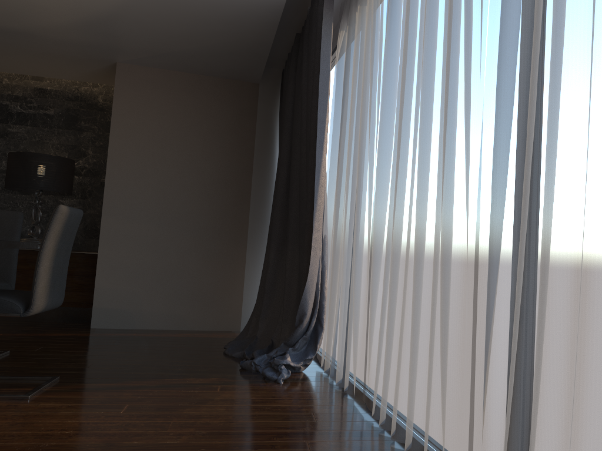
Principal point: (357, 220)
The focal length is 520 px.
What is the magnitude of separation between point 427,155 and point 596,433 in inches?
48.7

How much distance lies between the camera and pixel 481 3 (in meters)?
1.81

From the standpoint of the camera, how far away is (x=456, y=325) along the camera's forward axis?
1821 mm

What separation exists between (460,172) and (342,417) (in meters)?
1.39

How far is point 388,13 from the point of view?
8.63 ft

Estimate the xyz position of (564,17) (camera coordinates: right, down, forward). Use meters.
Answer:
(0.54, -0.53, 1.34)

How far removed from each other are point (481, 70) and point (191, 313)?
13.2 ft

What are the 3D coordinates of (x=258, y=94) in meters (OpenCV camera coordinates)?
(-1.01, -1.28, 5.27)

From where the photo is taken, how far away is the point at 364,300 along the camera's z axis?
286cm

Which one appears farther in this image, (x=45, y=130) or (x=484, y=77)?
(x=45, y=130)

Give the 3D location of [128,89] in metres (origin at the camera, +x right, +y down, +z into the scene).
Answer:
(-2.18, -1.25, 4.92)

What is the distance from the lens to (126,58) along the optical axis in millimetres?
4792

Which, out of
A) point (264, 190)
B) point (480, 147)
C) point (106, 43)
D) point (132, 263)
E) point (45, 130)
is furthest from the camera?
point (45, 130)

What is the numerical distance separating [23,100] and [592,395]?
6.31m

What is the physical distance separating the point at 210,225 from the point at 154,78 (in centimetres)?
151

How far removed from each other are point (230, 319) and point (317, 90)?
2.61m

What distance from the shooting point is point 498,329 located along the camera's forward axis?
5.05 ft

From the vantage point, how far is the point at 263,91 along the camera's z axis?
5.28 metres

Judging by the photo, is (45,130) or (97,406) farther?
(45,130)

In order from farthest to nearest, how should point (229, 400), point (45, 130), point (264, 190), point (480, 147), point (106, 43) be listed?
point (45, 130)
point (264, 190)
point (106, 43)
point (229, 400)
point (480, 147)

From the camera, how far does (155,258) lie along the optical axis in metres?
4.91

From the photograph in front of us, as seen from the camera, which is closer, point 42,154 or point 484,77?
point 484,77

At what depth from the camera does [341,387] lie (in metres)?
3.12
